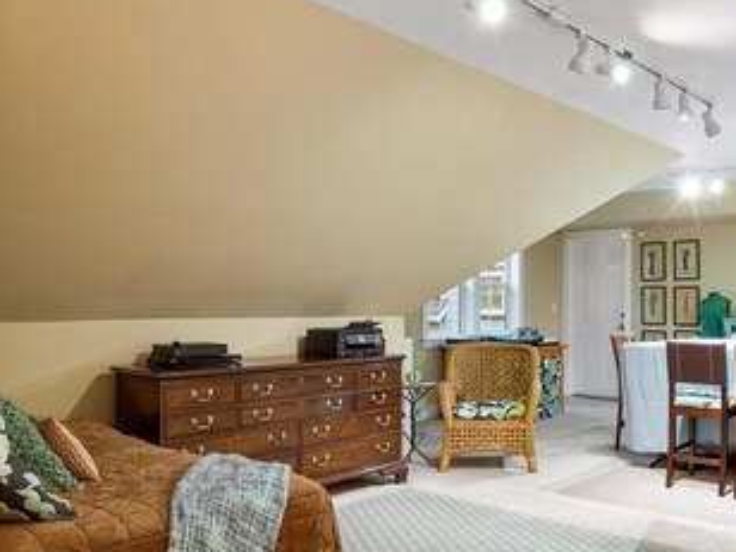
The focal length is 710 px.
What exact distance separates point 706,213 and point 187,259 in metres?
5.23

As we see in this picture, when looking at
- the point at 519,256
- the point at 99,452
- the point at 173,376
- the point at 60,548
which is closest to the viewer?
the point at 60,548

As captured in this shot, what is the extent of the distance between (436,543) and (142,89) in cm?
243

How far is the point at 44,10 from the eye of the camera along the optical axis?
8.96 feet

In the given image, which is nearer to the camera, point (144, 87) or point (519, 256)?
point (144, 87)

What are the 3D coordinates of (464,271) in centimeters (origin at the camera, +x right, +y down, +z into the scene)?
(77, -3, 546)

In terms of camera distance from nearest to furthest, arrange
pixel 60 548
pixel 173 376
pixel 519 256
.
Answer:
1. pixel 60 548
2. pixel 173 376
3. pixel 519 256

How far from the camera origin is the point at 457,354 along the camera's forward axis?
5393mm

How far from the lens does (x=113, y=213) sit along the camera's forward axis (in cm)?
362

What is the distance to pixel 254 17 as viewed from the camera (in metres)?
2.99

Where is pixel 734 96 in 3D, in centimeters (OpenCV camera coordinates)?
(213, -104, 388)

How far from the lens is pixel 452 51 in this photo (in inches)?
135

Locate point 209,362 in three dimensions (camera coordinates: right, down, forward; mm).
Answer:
(-848, 491, 4130)

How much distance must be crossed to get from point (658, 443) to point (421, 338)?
2.82m

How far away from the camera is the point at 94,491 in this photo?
2.48m

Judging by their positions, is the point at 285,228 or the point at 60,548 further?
the point at 285,228

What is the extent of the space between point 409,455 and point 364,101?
290 centimetres

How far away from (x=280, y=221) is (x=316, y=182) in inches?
12.9

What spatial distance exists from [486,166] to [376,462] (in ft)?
6.69

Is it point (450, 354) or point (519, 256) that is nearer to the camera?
point (450, 354)

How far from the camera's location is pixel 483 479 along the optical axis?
4690 millimetres

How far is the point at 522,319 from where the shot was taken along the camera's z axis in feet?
28.7

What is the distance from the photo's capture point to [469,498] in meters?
4.23
